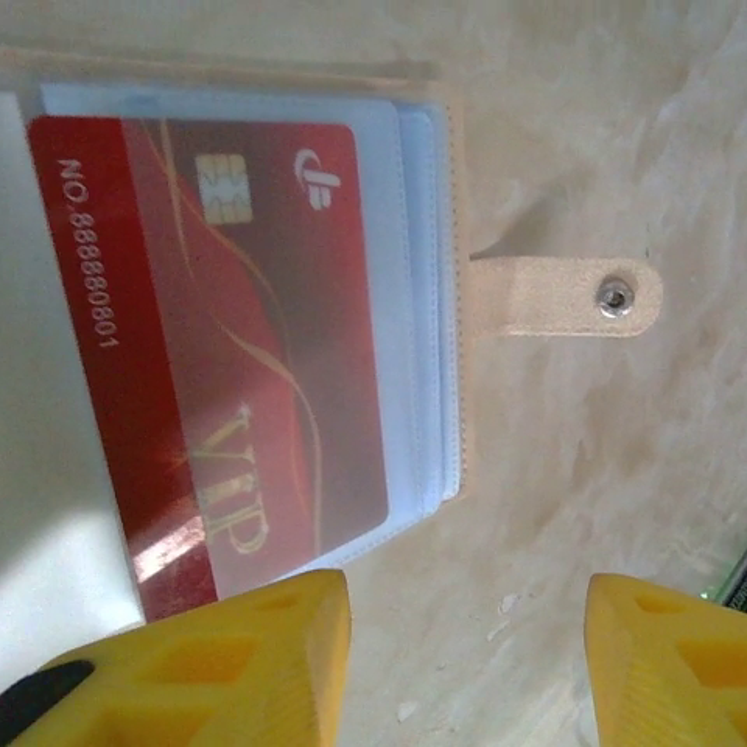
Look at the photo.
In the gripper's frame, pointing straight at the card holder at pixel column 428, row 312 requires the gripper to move up.
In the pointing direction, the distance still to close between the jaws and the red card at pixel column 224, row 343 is 29 mm.
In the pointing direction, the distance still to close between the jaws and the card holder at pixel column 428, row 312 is 63 mm.
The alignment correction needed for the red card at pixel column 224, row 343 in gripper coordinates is 43 mm to the left and 31 mm up.
